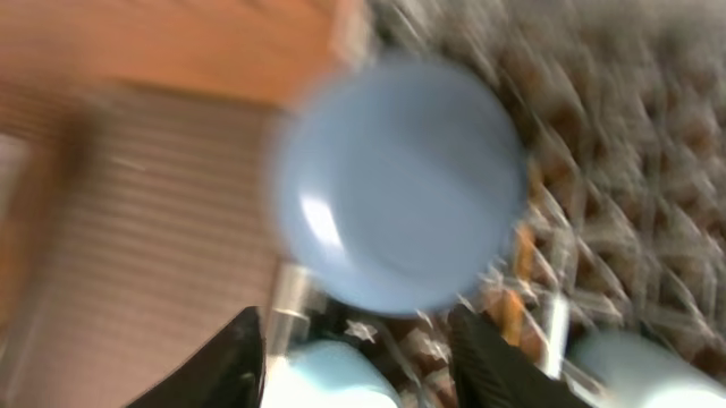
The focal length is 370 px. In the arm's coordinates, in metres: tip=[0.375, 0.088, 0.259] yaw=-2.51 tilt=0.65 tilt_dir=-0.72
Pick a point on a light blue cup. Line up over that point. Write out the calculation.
Light blue cup: pixel (399, 188)
Going straight down, the gripper lands at: (399, 301)
Error right in the image ≈ 0.003 m
Error up in the image ≈ 0.072 m
Image right, in the arm's axes = (cos(yaw), sin(yaw)) = (cos(-2.51), sin(-2.51)) = (-0.807, -0.590)
Image up, in the arm's axes = (-sin(yaw), cos(yaw)) = (0.590, -0.807)
Move = error right * image right + error up * image up = 0.003 * (-0.807, -0.590) + 0.072 * (0.590, -0.807) = (0.040, -0.060) m
New position = tip + move = (0.375, 0.088) + (0.040, -0.060) = (0.415, 0.028) m
Distance to move = sqrt(0.040^2 + (-0.060)^2) = 0.072 m
Lined up already (within 0.02 m)? 0.072 >= 0.02, so no
